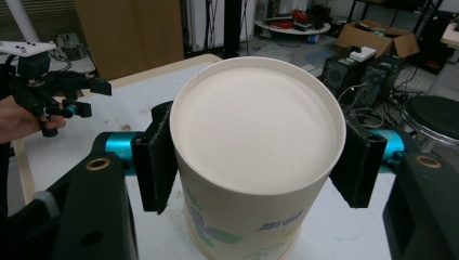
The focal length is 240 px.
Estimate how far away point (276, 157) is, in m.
0.079
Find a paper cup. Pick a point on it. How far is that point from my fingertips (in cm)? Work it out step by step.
Where the fingertips would meet: at (248, 143), depth ≈ 11.2 cm
Paper cup: at (259, 127), depth ≈ 8.6 cm
Ahead = object depth − fingertip depth = 8.6 − 11.2 = -2.6 cm
Right of the fingertips ≈ 0.2 cm
Down from the fingertips ≈ -0.7 cm
Distance = √(ahead² + right² + down²) = √((-2.6)² + 0.2² + (-0.7)²) = 2.7 cm
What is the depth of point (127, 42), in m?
1.775
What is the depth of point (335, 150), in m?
0.082
